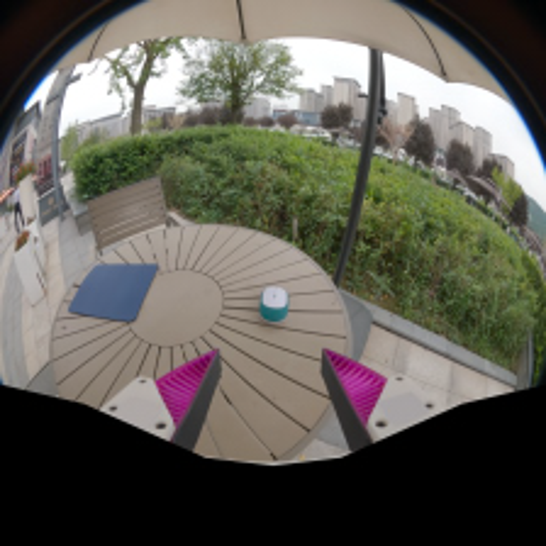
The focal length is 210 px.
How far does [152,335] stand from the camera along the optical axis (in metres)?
0.368

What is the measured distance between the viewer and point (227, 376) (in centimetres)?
32.7

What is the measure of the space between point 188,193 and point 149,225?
59.78 inches

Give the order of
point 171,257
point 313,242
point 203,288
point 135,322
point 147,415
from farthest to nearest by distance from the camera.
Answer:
1. point 313,242
2. point 171,257
3. point 203,288
4. point 135,322
5. point 147,415

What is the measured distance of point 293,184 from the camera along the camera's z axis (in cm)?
179.6

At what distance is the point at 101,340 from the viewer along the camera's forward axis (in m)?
0.326

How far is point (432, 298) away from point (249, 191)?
1.967 meters

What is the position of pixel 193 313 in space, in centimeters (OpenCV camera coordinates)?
(-17.0, 8.8, 42.9)

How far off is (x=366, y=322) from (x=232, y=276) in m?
1.039

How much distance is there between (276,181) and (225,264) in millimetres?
1546

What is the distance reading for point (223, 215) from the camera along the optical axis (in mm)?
2274

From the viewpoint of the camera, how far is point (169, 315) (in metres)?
0.415

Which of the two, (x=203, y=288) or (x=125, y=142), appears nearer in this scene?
(x=203, y=288)

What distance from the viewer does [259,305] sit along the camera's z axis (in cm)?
44.4

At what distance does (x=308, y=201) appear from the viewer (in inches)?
68.34

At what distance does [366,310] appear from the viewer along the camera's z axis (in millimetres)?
1318

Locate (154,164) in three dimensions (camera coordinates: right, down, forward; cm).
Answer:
(-195.6, -177.7, 278.5)

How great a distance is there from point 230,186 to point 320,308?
209.4 centimetres

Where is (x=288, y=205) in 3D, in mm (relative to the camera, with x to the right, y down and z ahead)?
(139, -589, 1836)

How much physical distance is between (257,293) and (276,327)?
0.353 feet

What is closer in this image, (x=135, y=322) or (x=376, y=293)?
(x=135, y=322)

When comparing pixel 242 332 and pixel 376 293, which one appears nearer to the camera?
pixel 242 332

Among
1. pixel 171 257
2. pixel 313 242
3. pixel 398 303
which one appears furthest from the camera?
pixel 313 242
